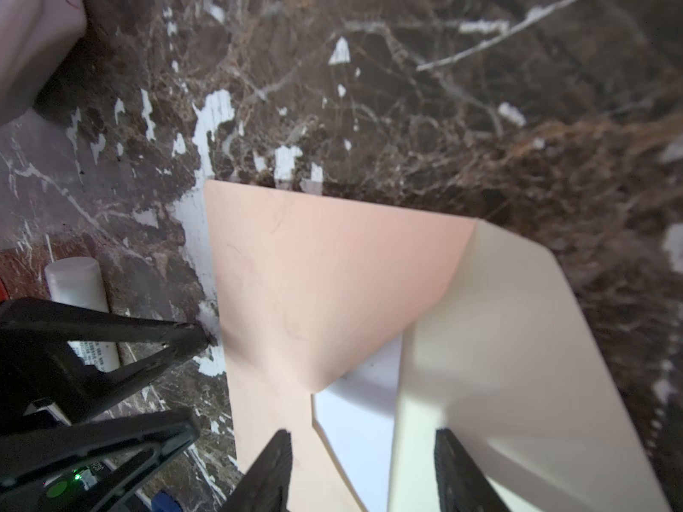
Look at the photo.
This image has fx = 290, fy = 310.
Query: Estimate the distance between the camera and the surface at <260, 448>. In cm, please.
Result: About 15.6 cm.
Query: Find the depth of the surface at <52, 402>. In cm, please.
Result: About 14.9 cm.
Query: Which is at less depth: the surface at <335, 411> or the surface at <314, 89>?
Result: The surface at <314, 89>.
Query: Tell me how far into the scene the surface at <248, 321> sits, measured from the camera. In cm, please.
Result: About 13.4 cm.
Query: camera to the surface at <431, 151> distance pls
In cm, please.
Result: About 7.8 cm.
